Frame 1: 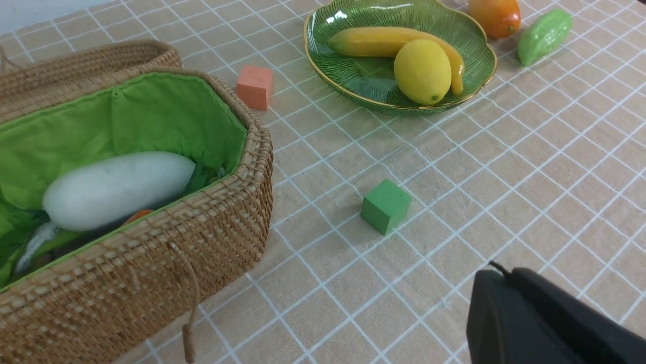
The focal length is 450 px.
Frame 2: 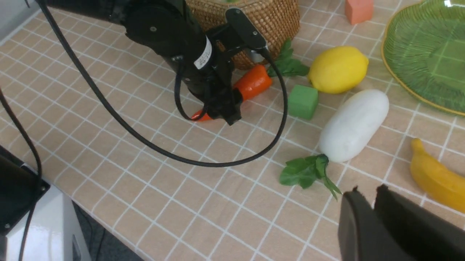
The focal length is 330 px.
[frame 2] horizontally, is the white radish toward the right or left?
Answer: Right
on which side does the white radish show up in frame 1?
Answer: Left
